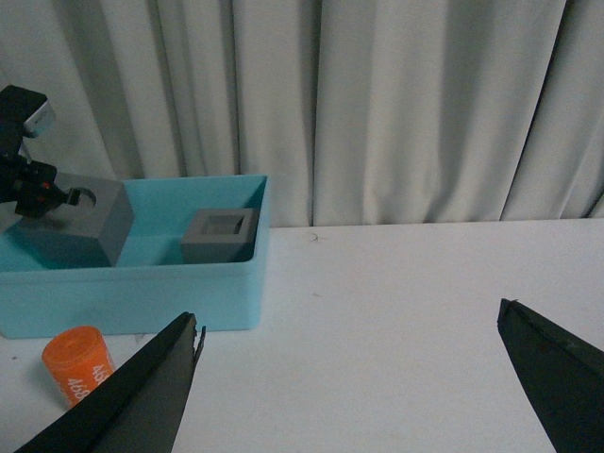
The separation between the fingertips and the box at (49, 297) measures 42 centimetres.
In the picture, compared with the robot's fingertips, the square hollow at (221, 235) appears higher.
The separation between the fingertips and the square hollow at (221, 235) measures 38 centimetres.
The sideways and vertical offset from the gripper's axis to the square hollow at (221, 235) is 11 centimetres to the left and 17 centimetres down.
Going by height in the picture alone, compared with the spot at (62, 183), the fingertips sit lower.
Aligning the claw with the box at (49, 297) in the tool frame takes 28 centimetres to the left and 19 centimetres down.
